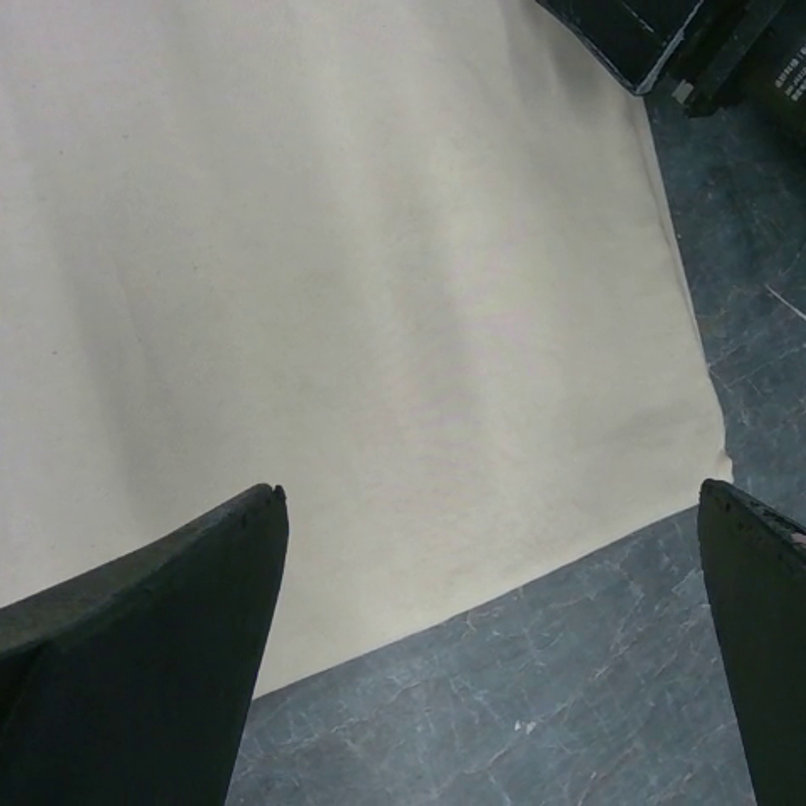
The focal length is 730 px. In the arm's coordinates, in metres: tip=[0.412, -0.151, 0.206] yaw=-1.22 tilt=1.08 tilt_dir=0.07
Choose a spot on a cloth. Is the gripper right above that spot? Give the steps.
Cloth: at (212, 244)
Going straight down, the gripper lands at: (296, 498)
Offset right in the image: about -0.039 m
Offset up in the image: about 0.108 m
Image right, in the arm's axes = (cos(yaw), sin(yaw)) = (cos(-1.22), sin(-1.22)) = (0.344, -0.939)
Image up, in the arm's axes = (-sin(yaw), cos(yaw)) = (0.939, 0.344)
Move = offset right * image right + offset up * image up = -0.039 * (0.344, -0.939) + 0.108 * (0.939, 0.344) = (0.088, 0.074) m
Goal = tip + move = (0.412, -0.151) + (0.088, 0.074) = (0.500, -0.077) m
Distance to move = sqrt(0.088^2 + 0.074^2) = 0.115 m
Lined up (within 0.02 m)? 0.115 >= 0.02, so no
